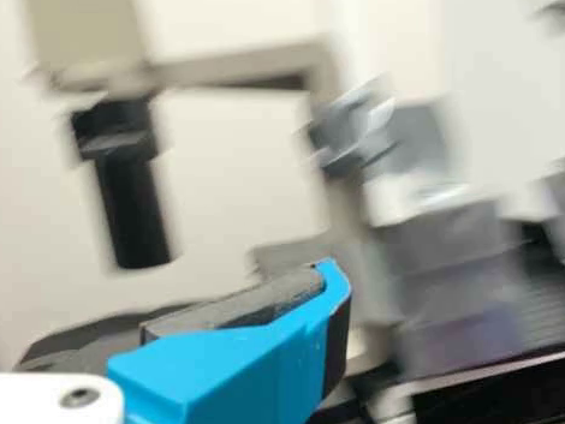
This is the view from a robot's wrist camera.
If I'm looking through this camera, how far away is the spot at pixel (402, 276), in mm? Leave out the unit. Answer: 344
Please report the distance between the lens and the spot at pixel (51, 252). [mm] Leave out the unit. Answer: 1105
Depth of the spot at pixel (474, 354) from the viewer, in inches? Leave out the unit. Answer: 14.1
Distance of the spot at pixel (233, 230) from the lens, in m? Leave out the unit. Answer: 1.150
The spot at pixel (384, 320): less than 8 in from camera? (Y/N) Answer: N
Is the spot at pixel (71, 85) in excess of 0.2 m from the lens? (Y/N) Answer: Y
